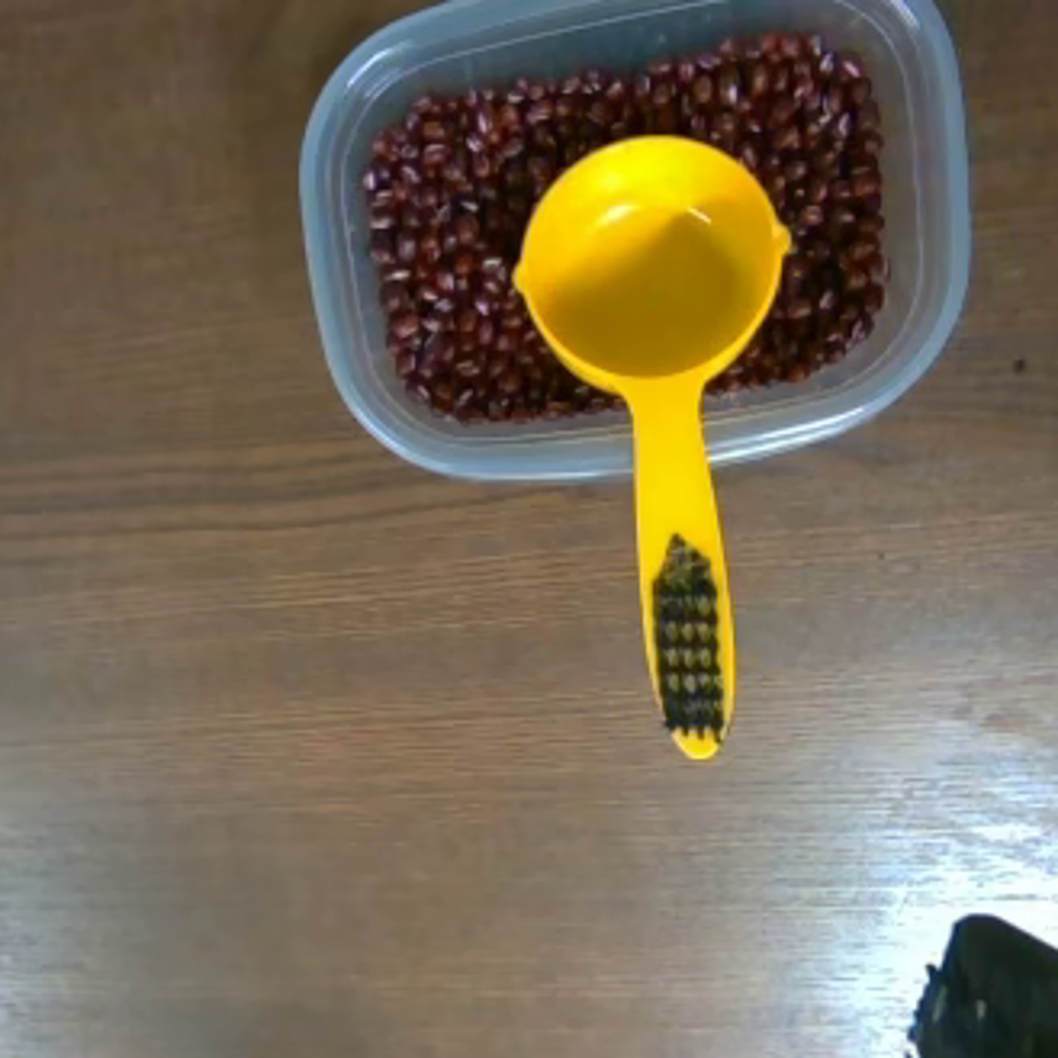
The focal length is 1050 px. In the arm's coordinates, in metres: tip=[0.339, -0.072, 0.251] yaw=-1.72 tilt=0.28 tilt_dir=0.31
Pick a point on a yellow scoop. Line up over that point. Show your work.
Yellow scoop: pixel (657, 239)
Going straight down, the gripper lands at: (548, 547)
Offset right in the image ≈ 0.029 m
Offset up in the image ≈ 0.091 m
Image right, in the arm's axes = (cos(yaw), sin(yaw)) = (cos(-1.72), sin(-1.72)) = (-0.149, -0.989)
Image up, in the arm's axes = (-sin(yaw), cos(yaw)) = (0.989, -0.149)
Move = offset right × image right + offset up × image up = 0.029 × (-0.149, -0.989) + 0.091 × (0.989, -0.149) = (0.086, -0.042) m
New position = tip + move = (0.339, -0.072) + (0.086, -0.042) = (0.425, -0.114) m
Length of the move = √(0.086² + (-0.042)²) = 0.096 m
Lined up to begin with (within 0.02 m)? 0.096 ≥ 0.02, so no
